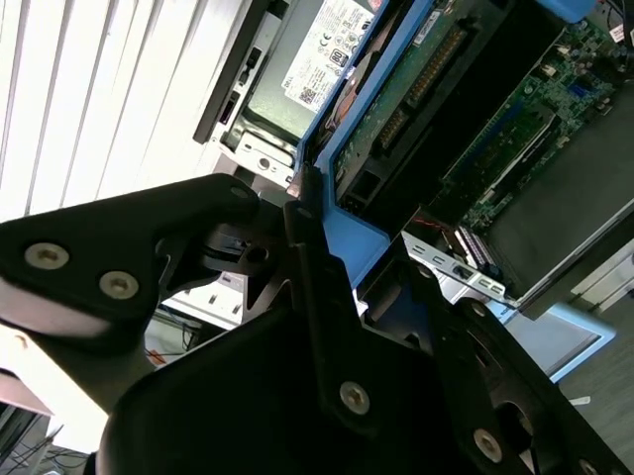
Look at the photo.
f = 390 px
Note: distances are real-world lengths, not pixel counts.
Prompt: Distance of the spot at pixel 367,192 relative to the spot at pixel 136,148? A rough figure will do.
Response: About 17 inches

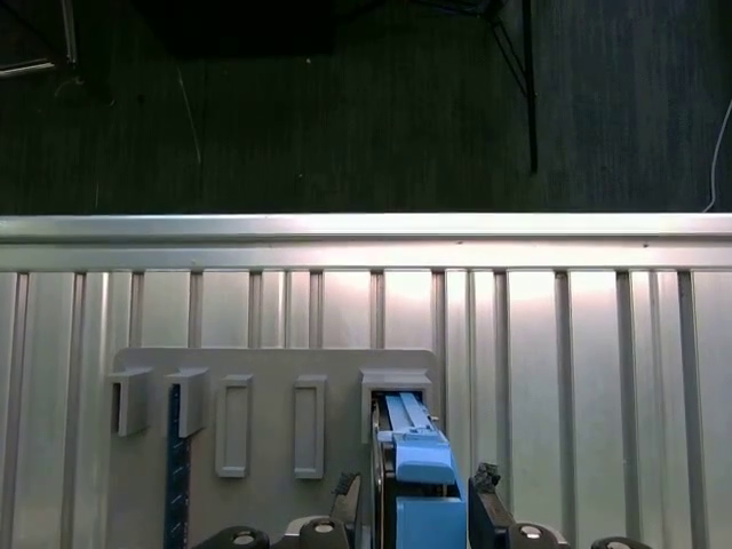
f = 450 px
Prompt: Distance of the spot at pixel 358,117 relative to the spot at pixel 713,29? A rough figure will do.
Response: About 36 inches

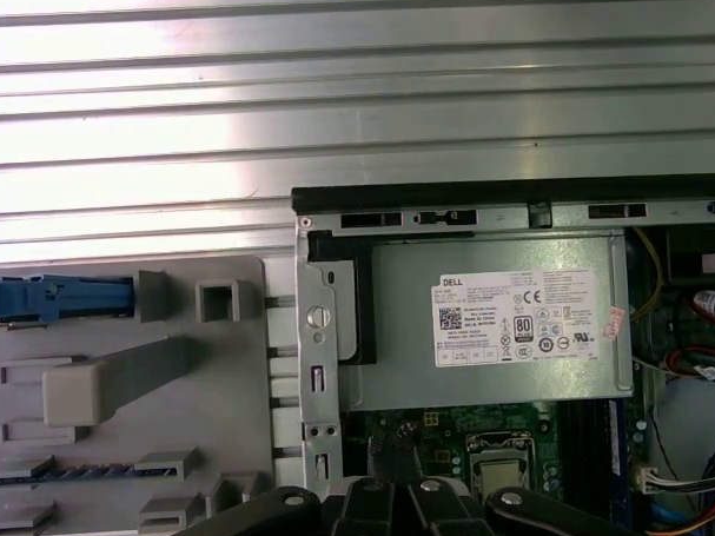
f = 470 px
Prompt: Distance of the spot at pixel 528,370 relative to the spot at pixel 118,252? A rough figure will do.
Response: About 13 inches

